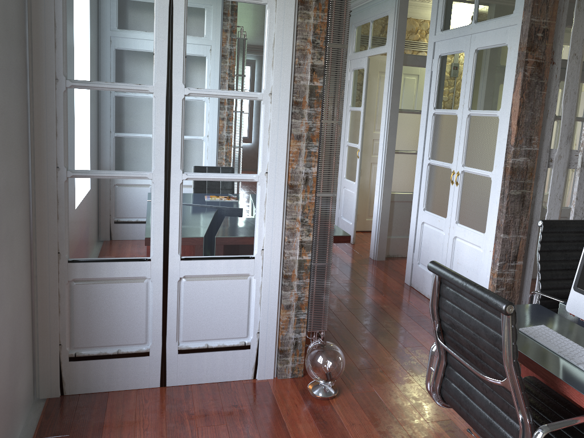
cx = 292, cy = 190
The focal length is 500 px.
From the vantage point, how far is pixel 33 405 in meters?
2.56

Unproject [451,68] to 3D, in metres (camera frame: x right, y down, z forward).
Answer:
(1.30, -0.99, 4.09)

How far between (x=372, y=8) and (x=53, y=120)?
410 centimetres

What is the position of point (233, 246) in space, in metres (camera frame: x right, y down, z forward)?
(-0.32, 0.30, 2.75)

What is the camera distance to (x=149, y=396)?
105 inches

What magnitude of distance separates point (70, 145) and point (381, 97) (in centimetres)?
468

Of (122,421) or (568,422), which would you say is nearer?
(568,422)

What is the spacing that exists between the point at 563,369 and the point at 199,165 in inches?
72.0

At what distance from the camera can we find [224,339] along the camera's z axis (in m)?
2.82

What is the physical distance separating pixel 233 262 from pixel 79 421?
1053mm

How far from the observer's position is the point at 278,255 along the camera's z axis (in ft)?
9.17

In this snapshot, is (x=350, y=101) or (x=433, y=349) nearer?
(x=433, y=349)

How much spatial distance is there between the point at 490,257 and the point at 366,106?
3292 mm

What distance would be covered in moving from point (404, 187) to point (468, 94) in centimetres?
178

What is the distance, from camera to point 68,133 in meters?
2.44

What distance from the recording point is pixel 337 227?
3.90 meters

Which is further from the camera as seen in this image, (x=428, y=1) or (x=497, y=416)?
(x=428, y=1)

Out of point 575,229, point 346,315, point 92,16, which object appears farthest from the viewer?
point 346,315

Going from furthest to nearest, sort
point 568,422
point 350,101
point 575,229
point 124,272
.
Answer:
point 350,101 > point 575,229 > point 124,272 > point 568,422

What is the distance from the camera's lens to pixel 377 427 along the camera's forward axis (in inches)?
99.1

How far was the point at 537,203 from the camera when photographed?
312 cm

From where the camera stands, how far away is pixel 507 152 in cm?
300

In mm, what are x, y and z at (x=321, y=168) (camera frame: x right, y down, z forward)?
(163, -121, 2751)
